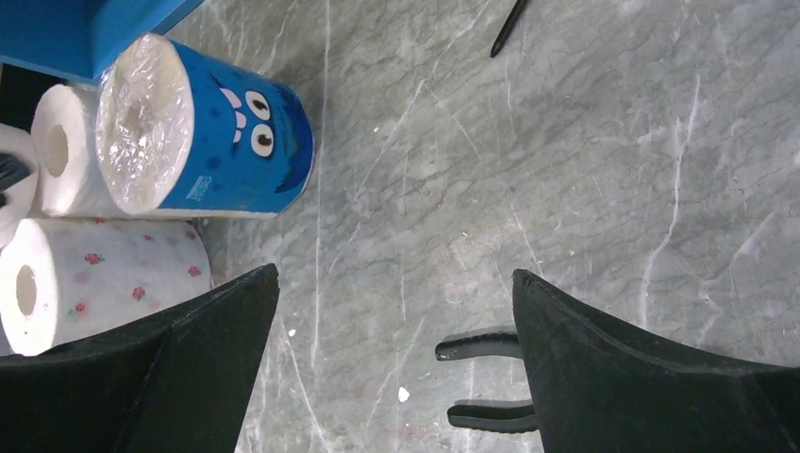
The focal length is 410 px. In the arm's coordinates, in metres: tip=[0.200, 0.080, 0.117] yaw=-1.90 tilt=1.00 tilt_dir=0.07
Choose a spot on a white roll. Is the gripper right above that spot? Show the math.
White roll: pixel (92, 273)
Spot straight below the gripper: (495, 258)
Error right in the picture ~ -0.271 m
Error up in the picture ~ -0.014 m
Picture right, in the arm's axes = (cos(yaw), sin(yaw)) = (cos(-1.90), sin(-1.90)) = (-0.323, -0.946)
Picture up, in the arm's axes = (-sin(yaw), cos(yaw)) = (0.946, -0.323)
Move = error right * picture right + error up * picture up = -0.271 * (-0.323, -0.946) + (-0.014) * (0.946, -0.323) = (0.074, 0.261) m
Target = tip + move = (0.200, 0.080) + (0.074, 0.261) = (0.274, 0.341) m
Length of the move = sqrt(0.074**2 + 0.261**2) = 0.271 m
Lined up (within 0.02 m)? 0.271 >= 0.02, so no
